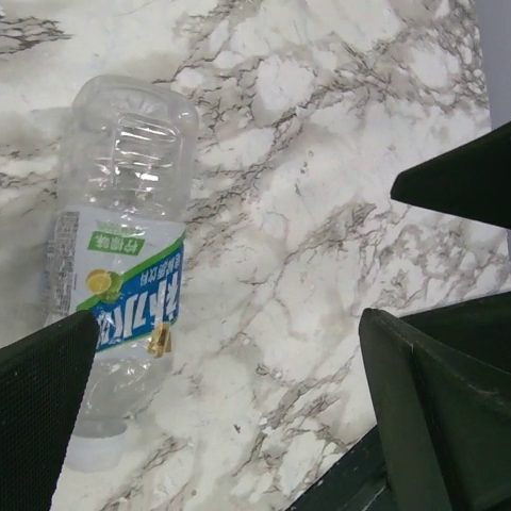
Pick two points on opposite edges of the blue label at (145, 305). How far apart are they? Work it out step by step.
Real size ≈ 2.9 cm
Edge pixels: (126, 273), (156, 323)
Apparent size = √((156 − 126)² + (323 − 273)²) = 58 px
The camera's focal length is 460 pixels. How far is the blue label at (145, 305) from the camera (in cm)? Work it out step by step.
Distance = focal length × real size / apparent size = 460 × 2.9 / 58 = 23.0 cm
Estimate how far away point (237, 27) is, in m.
0.344
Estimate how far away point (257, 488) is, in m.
0.361
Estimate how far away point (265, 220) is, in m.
0.364
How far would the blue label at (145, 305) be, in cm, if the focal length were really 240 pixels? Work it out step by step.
Distance = focal length × real size / apparent size = 240 × 2.9 / 58 = 12.0 cm
